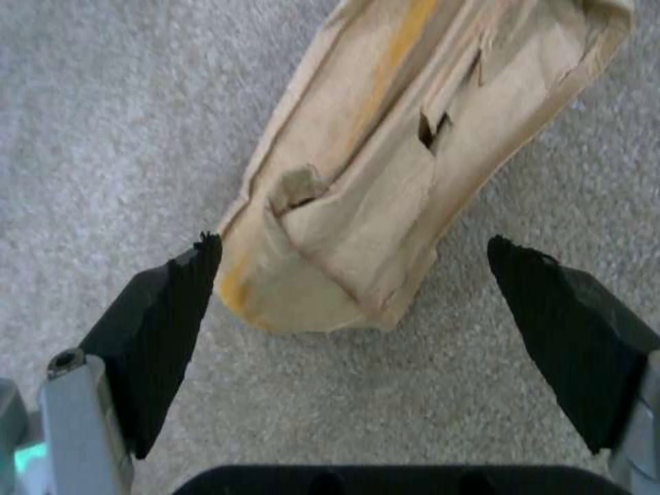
Q1. Which is closer to where the photo was taken from, point column 573, row 286 or point column 465, row 421?
A1. Point column 573, row 286.

Q2. Is a crumpled brown paper bag in the frame? (Y/N)
A2. Y.

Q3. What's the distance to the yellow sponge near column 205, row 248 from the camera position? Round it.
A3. Can't see any yellow sponge.

